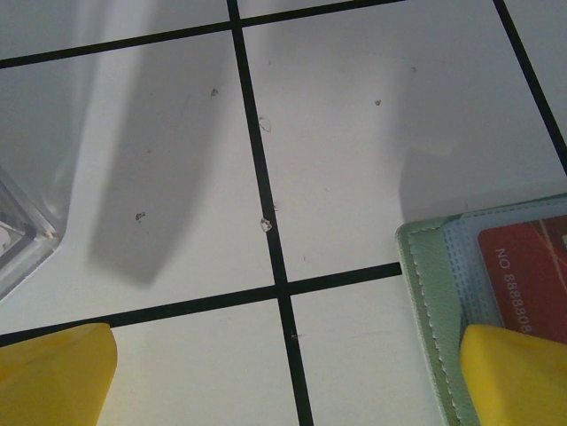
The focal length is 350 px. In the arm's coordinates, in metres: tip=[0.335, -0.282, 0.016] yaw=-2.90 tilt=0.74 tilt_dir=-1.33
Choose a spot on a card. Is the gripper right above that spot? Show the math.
Card: at (530, 267)
Where the gripper would land: (286, 340)
Gap right in the picture ≈ 0.067 m
Gap up in the picture ≈ 0.020 m
Picture right, in the arm's axes = (cos(yaw), sin(yaw)) = (cos(-2.90), sin(-2.90)) = (-0.971, -0.239)
Picture up, in the arm's axes = (-sin(yaw), cos(yaw)) = (0.239, -0.971)
Move = gap right × picture right + gap up × picture up = 0.067 × (-0.971, -0.239) + 0.020 × (0.239, -0.971) = (-0.060, -0.035) m
Target = tip + move = (0.335, -0.282) + (-0.060, -0.035) = (0.275, -0.317) m
Length of the move = √((-0.060)² + (-0.035)²) = 0.069 m
Lined up (within 0.02 m)? 0.069 ≥ 0.02, so no
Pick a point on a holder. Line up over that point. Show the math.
Holder: at (427, 302)
Where the gripper would land: (286, 340)
Gap right in the picture ≈ 0.041 m
Gap up in the picture ≈ 0.011 m
Picture right, in the arm's axes = (cos(yaw), sin(yaw)) = (cos(-2.90), sin(-2.90)) = (-0.971, -0.239)
Picture up, in the arm's axes = (-sin(yaw), cos(yaw)) = (0.239, -0.971)
Move = gap right × picture right + gap up × picture up = 0.041 × (-0.971, -0.239) + 0.011 × (0.239, -0.971) = (-0.037, -0.020) m
Target = tip + move = (0.335, -0.282) + (-0.037, -0.020) = (0.298, -0.302) m
Length of the move = √((-0.037)² + (-0.020)²) = 0.042 m
Lined up before the move (within 0.02 m)? 0.042 ≥ 0.02, so no
